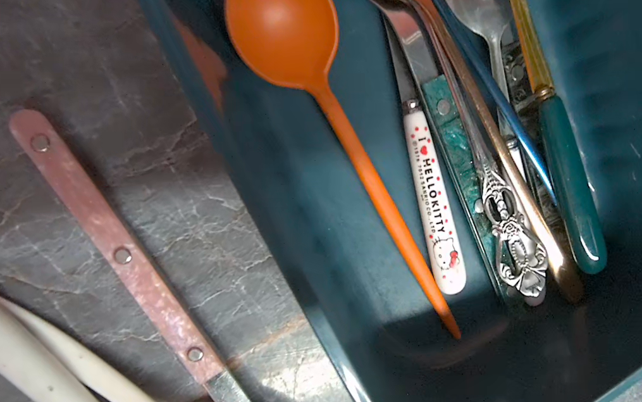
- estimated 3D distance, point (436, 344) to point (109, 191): 0.154 meters.
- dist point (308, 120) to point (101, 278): 0.103 meters.
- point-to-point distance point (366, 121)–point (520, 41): 0.074 meters.
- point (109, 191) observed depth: 0.193 meters.
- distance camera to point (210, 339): 0.202 meters.
